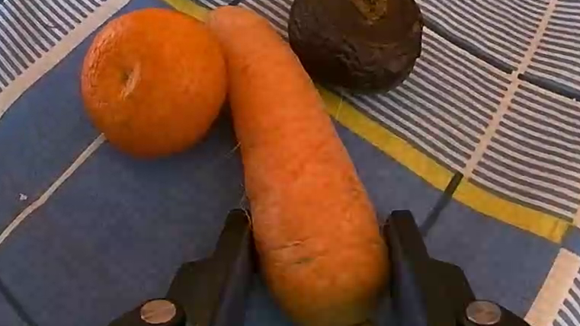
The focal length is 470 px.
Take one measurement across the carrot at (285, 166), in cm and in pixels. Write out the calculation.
Physical size ≈ 2.6 cm
Endpoints: (244, 177), (346, 152)
Apparent size = √((346 − 244)² + (177 − 152)²) = 105 px
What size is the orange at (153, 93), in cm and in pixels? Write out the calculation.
Physical size ≈ 3.9 cm
Endpoints: (153, 8), (153, 157)
Apparent size = 157 − 8 = 149 px
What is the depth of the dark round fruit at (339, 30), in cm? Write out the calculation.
Physical size ≈ 4.0 cm
Endpoints: (288, 30), (421, 30)
Apparent size = 421 − 288 = 133 px
Distance = focal length × physical size ÷ apparent size = 470 × 4.0 ÷ 133 = 14.1 cm
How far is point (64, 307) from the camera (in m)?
0.106
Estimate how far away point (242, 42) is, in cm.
13.1
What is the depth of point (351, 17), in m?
0.137
